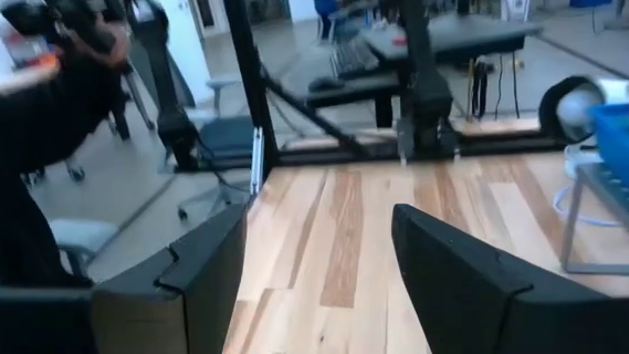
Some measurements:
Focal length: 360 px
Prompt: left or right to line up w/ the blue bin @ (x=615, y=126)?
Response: Right

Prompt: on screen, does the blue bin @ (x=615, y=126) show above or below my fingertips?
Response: Above

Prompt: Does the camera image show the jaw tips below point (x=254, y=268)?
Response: No

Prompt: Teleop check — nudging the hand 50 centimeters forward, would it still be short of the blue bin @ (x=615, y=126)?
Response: No

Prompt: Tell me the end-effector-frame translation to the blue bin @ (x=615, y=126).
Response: 32.8 centimeters right; 4.5 centimeters down; 26.0 centimeters forward

